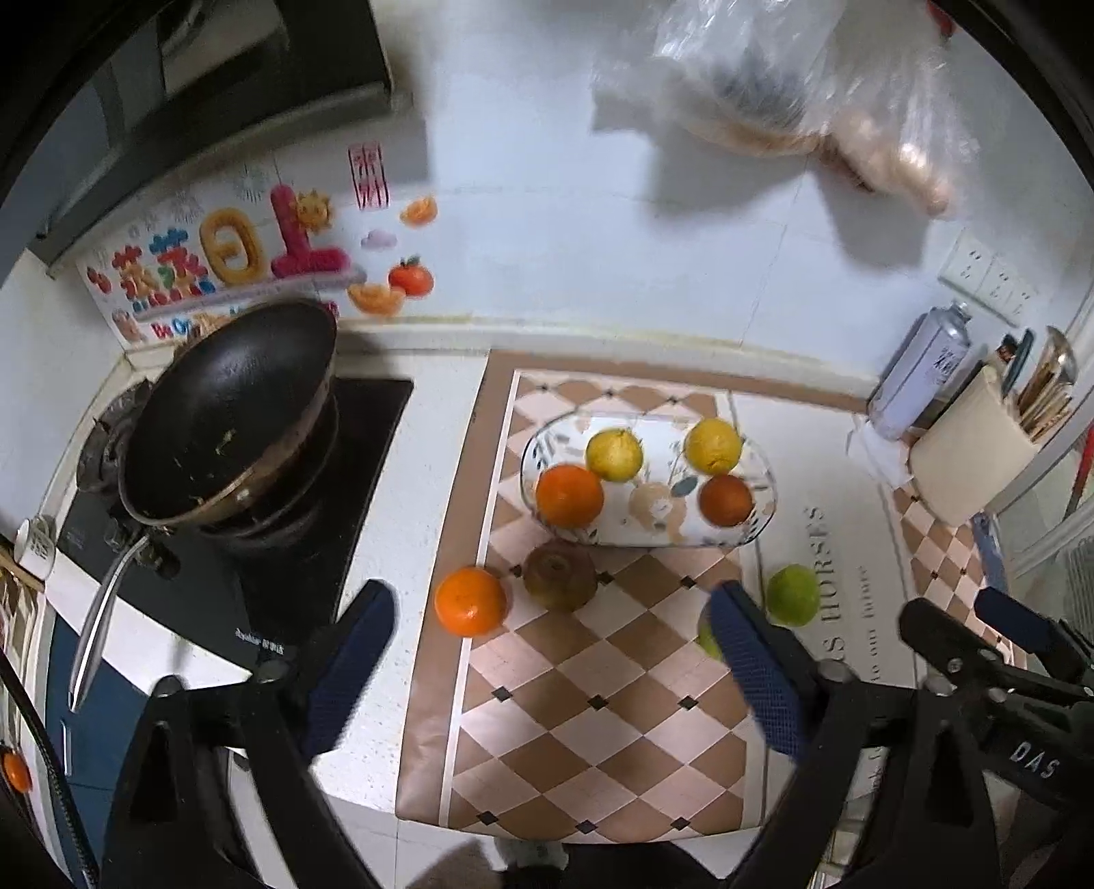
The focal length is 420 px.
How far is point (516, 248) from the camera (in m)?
0.431
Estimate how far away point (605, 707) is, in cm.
31.4
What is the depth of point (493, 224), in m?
0.406
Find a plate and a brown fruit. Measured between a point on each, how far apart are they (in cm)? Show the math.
Plate: at (763, 509), depth ≈ 40.0 cm
Brown fruit: at (561, 574), depth ≈ 32.8 cm
Offset across the image ≈ 22.0 cm
Depth offset = 40.0 - 32.8 = 7.2 cm
Straight-line distance = √(offset across the image² + depth offset²) = √(22.0² + 7.2²) = 23.1 cm
